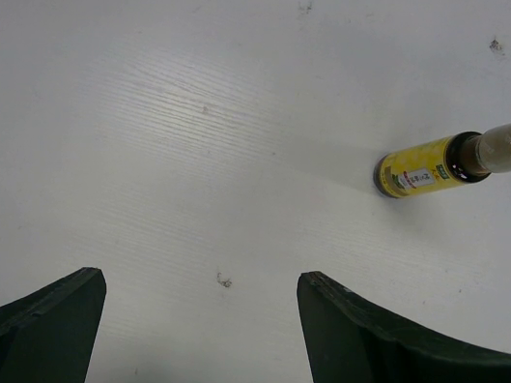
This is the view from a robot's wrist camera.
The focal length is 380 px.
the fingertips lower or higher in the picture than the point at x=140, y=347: higher
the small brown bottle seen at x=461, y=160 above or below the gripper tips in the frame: above
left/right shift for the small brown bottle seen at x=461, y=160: right by 17.2 cm
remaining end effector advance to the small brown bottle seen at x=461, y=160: 11.7 cm
